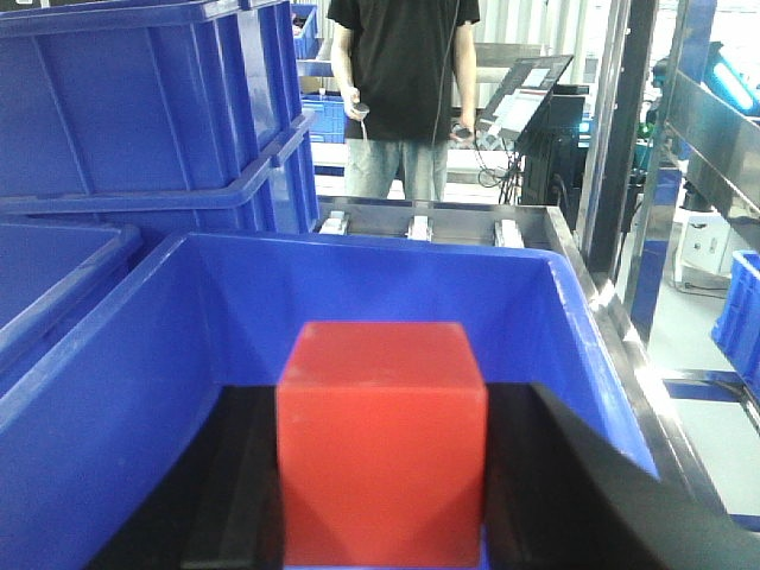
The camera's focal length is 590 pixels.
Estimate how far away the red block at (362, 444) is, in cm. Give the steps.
True size ≈ 3.5 cm
Edge pixels: (278, 444), (483, 444)
Apparent size = 483 - 278 = 205 px
Distance = focal length * true size / apparent size = 590 * 3.5 / 205 = 10.1 cm
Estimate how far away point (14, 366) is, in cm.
38.9
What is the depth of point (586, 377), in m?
0.36
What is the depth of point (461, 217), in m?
1.03
